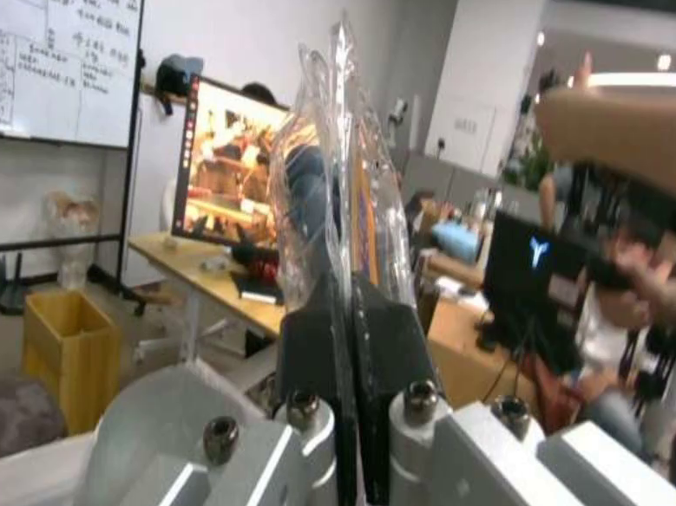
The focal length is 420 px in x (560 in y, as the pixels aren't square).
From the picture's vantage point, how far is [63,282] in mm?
2557

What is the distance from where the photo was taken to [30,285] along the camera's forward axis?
2.415 metres

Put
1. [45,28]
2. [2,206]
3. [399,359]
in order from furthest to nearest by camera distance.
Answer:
[2,206] > [45,28] > [399,359]

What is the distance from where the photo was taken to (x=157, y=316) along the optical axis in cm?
266.7

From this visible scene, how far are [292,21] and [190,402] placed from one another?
3.761m

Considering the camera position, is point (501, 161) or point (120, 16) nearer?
point (120, 16)

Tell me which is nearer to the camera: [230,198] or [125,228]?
[230,198]

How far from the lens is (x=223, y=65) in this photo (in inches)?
123.14

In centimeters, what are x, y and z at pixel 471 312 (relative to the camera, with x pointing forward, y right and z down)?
(179.9, 55.5, 18.7)

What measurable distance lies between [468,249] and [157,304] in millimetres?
1966

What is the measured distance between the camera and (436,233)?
2.613m

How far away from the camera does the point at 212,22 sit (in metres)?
2.943

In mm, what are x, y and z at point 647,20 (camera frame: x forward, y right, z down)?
(4615, 3190, -1804)

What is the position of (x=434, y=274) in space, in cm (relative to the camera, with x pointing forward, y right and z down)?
(228.9, 50.9, 8.6)

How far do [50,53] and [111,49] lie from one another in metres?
0.345

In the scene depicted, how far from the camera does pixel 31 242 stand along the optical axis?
2.310 metres

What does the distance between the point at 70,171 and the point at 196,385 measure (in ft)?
8.989

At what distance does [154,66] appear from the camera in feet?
8.558

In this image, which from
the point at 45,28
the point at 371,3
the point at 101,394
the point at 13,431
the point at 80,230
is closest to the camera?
the point at 13,431

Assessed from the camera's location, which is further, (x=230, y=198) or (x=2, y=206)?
(x=2, y=206)

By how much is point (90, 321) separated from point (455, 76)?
455.5 cm

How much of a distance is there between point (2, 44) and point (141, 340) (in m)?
1.295

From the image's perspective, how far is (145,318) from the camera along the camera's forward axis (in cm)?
260.1
